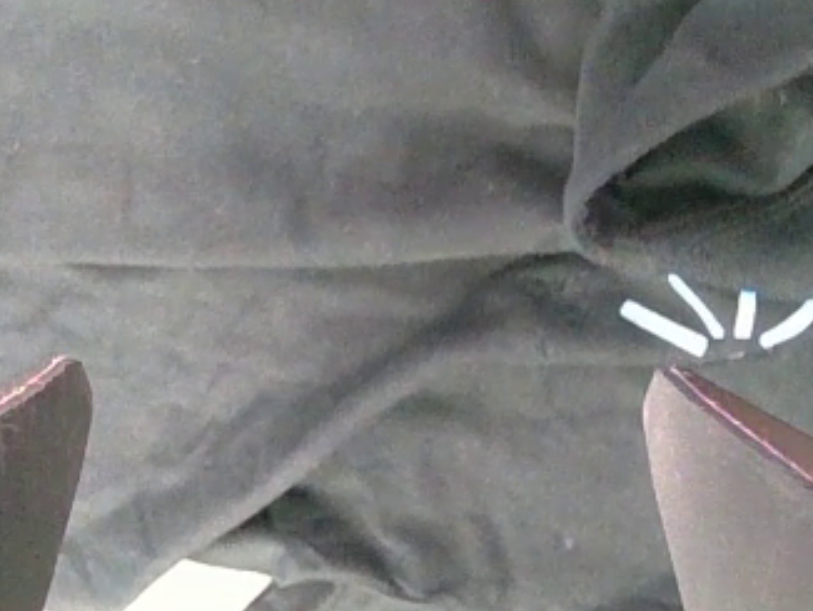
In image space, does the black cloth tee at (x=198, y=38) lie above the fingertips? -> Yes.
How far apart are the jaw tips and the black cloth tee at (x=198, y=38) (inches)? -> About 6 inches.
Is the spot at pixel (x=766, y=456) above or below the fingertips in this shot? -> Below.
